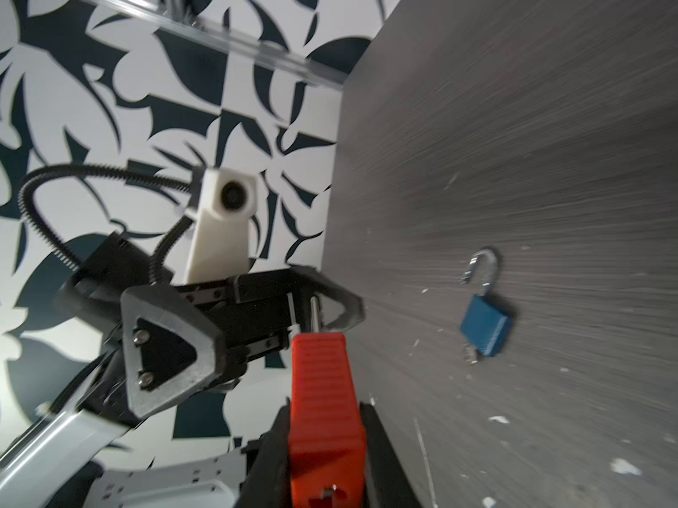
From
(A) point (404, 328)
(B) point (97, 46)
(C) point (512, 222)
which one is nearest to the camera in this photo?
(C) point (512, 222)

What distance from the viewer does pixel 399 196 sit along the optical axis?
16.13 inches

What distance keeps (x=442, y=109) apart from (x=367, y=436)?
0.364m

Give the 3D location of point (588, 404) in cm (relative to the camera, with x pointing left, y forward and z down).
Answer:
(-15.0, 17.7, 8.5)

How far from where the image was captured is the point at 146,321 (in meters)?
0.154

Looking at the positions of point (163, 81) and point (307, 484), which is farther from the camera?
point (163, 81)

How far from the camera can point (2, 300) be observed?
21.07 inches

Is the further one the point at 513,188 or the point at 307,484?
the point at 513,188

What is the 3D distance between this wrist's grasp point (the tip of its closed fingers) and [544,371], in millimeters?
185

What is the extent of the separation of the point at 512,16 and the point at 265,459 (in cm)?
36.8

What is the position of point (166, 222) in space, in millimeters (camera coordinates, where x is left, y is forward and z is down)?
(400, 642, -67)

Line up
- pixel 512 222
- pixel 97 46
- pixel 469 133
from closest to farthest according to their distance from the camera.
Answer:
pixel 512 222, pixel 469 133, pixel 97 46

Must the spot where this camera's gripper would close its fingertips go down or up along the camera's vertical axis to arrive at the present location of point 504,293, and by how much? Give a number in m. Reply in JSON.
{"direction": "up", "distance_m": 0.021}

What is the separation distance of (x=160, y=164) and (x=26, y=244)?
0.295 m

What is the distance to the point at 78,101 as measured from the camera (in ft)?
1.906

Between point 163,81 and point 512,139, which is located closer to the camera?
point 512,139

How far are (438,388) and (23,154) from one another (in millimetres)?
842

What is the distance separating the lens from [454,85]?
1.095 feet

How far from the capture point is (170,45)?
647mm

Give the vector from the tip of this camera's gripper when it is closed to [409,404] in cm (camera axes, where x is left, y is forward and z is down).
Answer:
(-8.5, 23.5, 11.0)

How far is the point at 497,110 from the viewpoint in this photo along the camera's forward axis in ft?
0.892

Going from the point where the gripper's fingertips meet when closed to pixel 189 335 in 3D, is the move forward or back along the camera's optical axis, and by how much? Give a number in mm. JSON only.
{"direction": "forward", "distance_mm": 38}

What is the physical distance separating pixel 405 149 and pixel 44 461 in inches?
20.37

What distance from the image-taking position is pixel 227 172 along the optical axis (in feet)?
0.639

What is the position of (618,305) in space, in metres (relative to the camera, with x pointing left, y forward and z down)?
(-0.161, 0.172, 0.028)

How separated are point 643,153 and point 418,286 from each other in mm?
209

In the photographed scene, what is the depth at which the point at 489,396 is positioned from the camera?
9.34 inches
